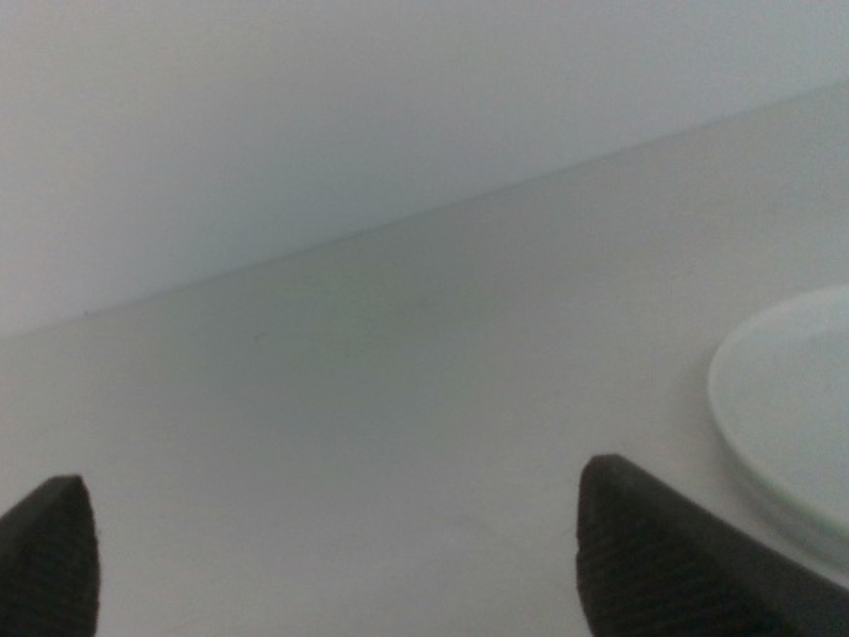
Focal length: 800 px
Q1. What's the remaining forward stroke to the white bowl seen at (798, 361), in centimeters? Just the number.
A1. 27.8

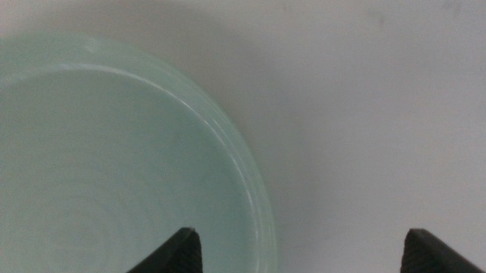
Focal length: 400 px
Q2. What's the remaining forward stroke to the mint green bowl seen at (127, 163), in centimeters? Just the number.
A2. 7.0

